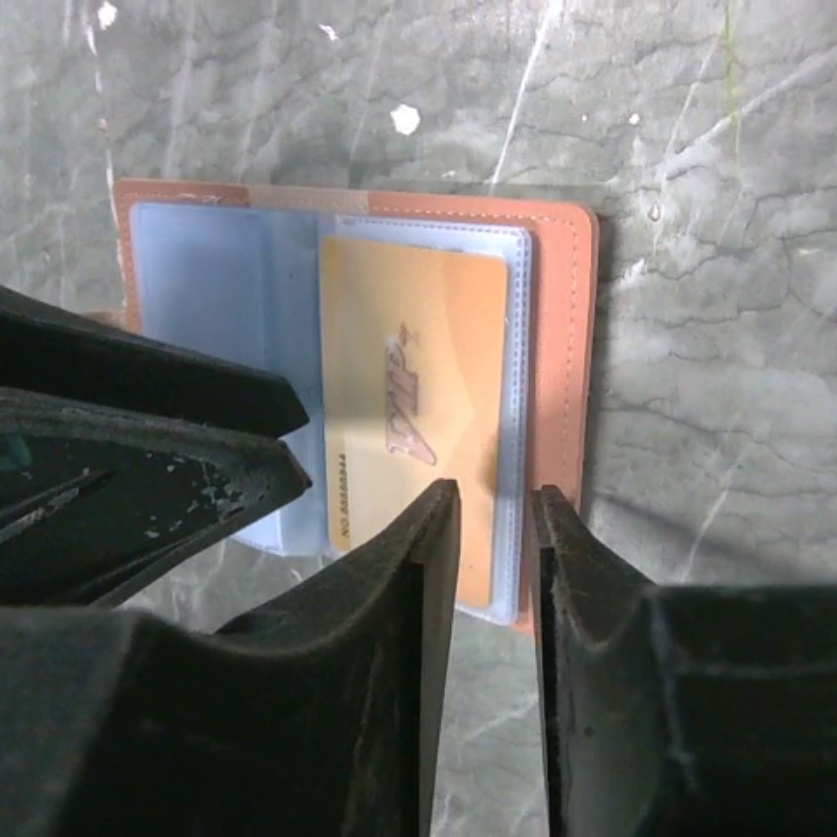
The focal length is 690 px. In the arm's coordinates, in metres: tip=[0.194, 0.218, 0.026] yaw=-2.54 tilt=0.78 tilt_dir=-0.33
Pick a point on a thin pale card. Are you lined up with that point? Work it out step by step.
Thin pale card: at (412, 314)
Where the gripper would land if lowered straight down: (520, 482)
Error right in the picture ≈ -0.029 m
Error up in the picture ≈ 0.036 m
Picture right, in the arm's axes = (cos(yaw), sin(yaw)) = (cos(-2.54), sin(-2.54)) = (-0.824, -0.566)
Picture up, in the arm's axes = (-sin(yaw), cos(yaw)) = (0.566, -0.824)
Move = error right * picture right + error up * picture up = -0.029 * (-0.824, -0.566) + 0.036 * (0.566, -0.824) = (0.044, -0.013) m
New position = tip + move = (0.194, 0.218) + (0.044, -0.013) = (0.238, 0.205) m
Distance to move = sqrt(0.044^2 + (-0.013)^2) = 0.046 m
Lined up (within 0.02 m)? 0.046 >= 0.02, so no
